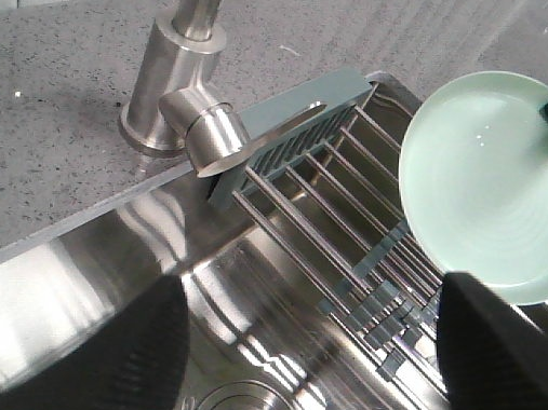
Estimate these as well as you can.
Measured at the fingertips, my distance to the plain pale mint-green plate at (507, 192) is 35.2 centimetres.
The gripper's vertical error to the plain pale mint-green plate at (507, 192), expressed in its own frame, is 10.2 centimetres down.
